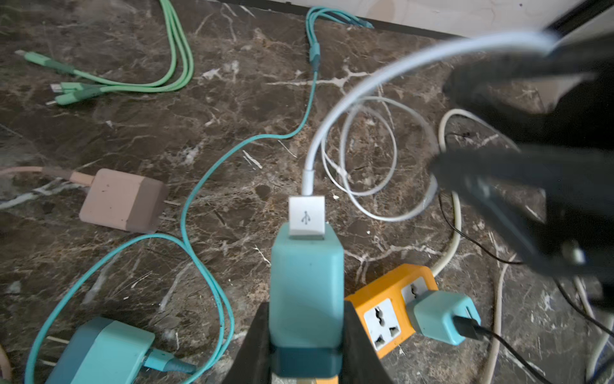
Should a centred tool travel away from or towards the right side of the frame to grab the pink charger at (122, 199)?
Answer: away from
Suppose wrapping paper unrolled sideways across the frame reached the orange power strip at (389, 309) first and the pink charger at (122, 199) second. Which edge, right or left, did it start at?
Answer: right
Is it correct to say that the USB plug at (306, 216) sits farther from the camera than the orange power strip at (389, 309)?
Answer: no
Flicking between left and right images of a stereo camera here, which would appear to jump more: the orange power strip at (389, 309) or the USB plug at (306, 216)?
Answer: the USB plug
